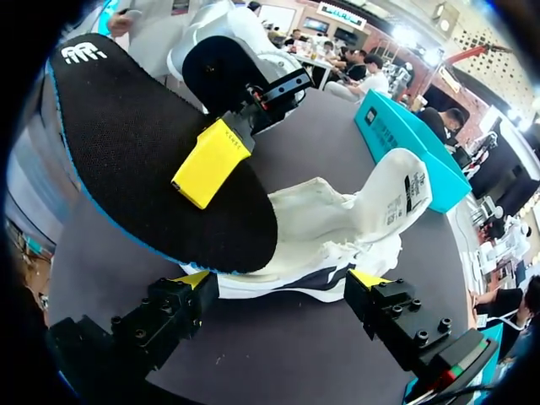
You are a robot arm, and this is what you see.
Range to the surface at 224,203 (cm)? roughly 9.3 centimeters
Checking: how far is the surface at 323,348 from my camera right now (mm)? roughly 163 millimeters
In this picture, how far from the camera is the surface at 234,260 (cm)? roughly 8.6 centimeters
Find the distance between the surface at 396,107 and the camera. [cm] roughly 48.1 centimeters
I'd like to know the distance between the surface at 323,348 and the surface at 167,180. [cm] roughly 23.2 centimeters
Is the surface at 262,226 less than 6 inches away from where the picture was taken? yes
